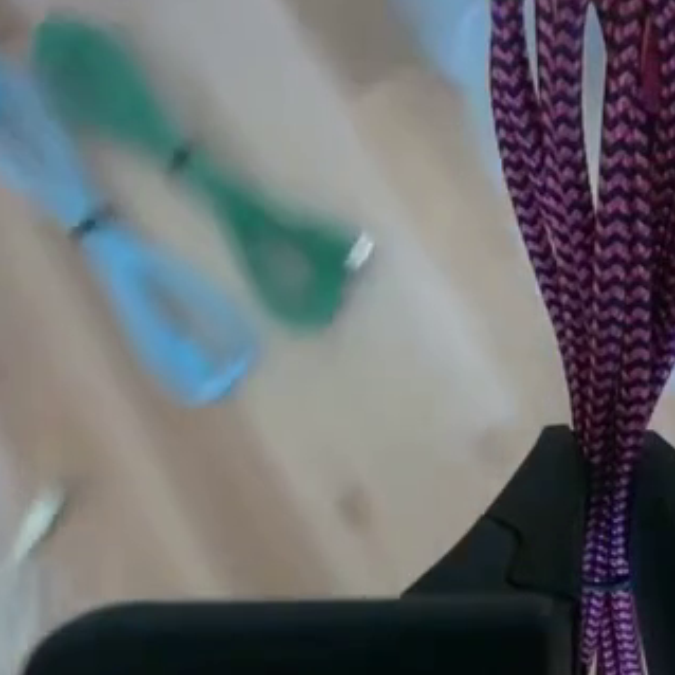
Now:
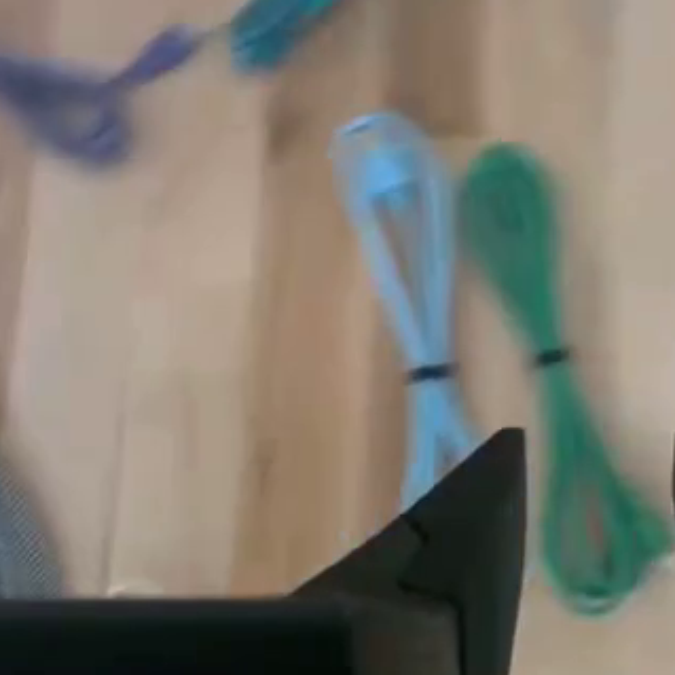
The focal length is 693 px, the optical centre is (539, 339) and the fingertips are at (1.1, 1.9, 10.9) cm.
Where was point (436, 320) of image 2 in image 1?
[72, 179]
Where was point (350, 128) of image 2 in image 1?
out of view
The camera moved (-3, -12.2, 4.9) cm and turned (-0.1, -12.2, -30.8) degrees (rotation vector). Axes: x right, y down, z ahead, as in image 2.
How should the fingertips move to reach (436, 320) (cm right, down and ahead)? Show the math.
Same point in image 1: (72, 179)
Lens distortion: small
Corrected for the turn = (72, 179) rotated by (0.1, 12.2, 30.8) degrees = (384, 32)
Disparity in y = 32 − 320 = -288 px
Pixels from centre = 32 − 339 = -307 px
Depth = (focal length × move down − pixels from centre × move ahead) / disparity = (693 × (-12.2) − (-307) × 4.9) / (-288) = (-8454.6 − (-1504.3)) / (-288) = -6950.3 / (-288) = 24.1 cm
Right of the camera = (x − centre x) × depth / focal length = (436 − 539) × 24.1 / 693 = -3.6 cm
Down from the camera = (y − centre y) × depth / focal length = (320 − 339) × 24.1 / 693 = -0.7 cm
Offset = (right, down, depth) − fingertips = (-3.6, -0.7, 24.1) − (1.1, 1.9, 10.9) = (-4.7, -2.6, 13.2) cm
If I closed now, would that point be between the fingertips? no
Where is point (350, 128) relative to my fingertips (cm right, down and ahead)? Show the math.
Same point in image 1: out of view, so can't triangulate
Estimated depth ≈ 25.1 cm
Right of the camera = (x − centre x) × depth / focal length = (350 − 539) × 25.1 / 693 = -6.8 cm
Down from the camera = (y − centre y) × depth / focal length = (128 − 339) × 25.1 / 693 = -7.6 cm
Offset = (right, down, depth) − fingertips = (-6.8, -7.6, 25.1) − (1.1, 1.9, 10.9) = (-7.9, -9.5, 14.2) cm
If I closed now, would that point be between the fingertips? no
